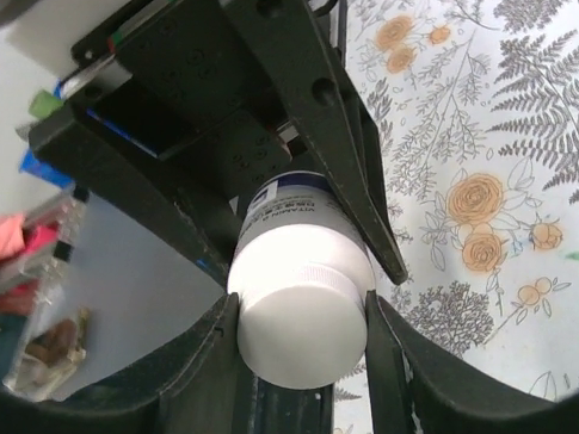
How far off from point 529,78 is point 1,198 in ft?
6.899

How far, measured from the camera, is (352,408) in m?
0.311

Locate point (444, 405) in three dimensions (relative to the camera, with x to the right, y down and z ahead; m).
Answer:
(0.022, 0.026, 0.063)

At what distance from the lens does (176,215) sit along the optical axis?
0.579ft

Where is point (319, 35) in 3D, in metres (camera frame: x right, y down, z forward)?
(0.009, -0.057, 0.150)

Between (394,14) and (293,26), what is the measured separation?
0.367 meters

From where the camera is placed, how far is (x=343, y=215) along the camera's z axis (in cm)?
17.2

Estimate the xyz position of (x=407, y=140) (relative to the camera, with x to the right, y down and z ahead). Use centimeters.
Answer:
(9.7, -6.3, 38.5)

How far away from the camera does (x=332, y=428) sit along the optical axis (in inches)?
12.42

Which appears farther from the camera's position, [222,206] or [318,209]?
[222,206]

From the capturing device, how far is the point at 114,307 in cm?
58.5

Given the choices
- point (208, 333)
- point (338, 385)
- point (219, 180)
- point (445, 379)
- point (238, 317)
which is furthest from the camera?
point (338, 385)

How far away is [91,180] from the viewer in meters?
0.166

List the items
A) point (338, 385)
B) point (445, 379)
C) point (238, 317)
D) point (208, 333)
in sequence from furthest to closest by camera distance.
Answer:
point (338, 385) > point (238, 317) > point (208, 333) > point (445, 379)

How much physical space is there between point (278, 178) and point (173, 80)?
0.057 m

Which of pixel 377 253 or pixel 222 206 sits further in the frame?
pixel 222 206

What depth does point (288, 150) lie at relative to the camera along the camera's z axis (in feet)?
0.730

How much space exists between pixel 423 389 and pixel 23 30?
0.155m

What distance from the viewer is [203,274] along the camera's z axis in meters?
0.491

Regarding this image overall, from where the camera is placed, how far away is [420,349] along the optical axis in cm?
9.4

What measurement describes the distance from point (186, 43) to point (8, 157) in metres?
2.187

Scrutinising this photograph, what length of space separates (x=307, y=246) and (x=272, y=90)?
0.247 ft

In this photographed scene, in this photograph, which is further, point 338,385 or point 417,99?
point 417,99
